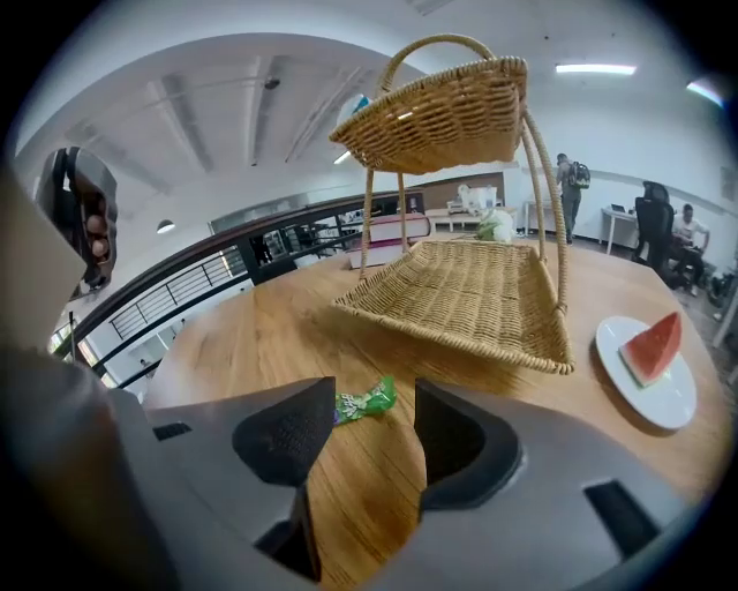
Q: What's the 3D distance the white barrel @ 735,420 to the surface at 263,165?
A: No white barrel visible
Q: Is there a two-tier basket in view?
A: Yes
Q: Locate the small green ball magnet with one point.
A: Not in the image
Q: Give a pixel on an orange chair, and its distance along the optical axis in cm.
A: Not visible
